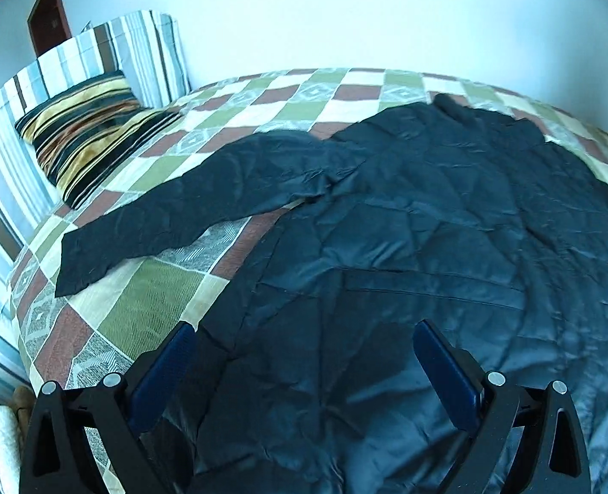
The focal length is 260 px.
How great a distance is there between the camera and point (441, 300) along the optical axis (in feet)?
0.52

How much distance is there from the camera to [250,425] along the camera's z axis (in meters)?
0.12

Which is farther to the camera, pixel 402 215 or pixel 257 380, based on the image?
pixel 402 215

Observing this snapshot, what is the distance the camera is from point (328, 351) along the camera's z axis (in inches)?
5.95

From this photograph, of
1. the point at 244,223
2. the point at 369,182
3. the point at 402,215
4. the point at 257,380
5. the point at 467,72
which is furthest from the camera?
the point at 467,72

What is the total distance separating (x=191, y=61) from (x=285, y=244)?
1071 mm

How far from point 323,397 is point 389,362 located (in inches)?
1.70

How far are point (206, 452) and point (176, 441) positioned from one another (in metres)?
0.03

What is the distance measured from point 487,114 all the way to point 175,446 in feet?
1.95

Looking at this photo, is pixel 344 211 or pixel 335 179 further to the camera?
pixel 335 179

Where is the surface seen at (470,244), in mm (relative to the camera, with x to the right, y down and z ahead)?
(135, -2, 185)

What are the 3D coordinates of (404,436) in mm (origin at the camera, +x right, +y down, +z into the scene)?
(54, 102, 107)

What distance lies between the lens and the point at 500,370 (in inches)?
4.54

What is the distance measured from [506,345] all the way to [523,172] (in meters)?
0.25

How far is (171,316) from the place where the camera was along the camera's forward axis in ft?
0.69

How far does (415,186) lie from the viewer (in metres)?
0.24

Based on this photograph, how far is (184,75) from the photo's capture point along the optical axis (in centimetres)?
85.1

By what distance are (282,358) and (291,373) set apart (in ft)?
0.04

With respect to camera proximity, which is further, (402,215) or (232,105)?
(232,105)

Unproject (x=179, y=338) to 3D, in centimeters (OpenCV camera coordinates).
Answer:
(-5.0, 3.7, 9.3)

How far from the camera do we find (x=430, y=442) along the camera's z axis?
0.332 ft

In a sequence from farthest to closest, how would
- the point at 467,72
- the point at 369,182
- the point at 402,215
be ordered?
1. the point at 467,72
2. the point at 369,182
3. the point at 402,215

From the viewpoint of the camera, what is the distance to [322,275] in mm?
188
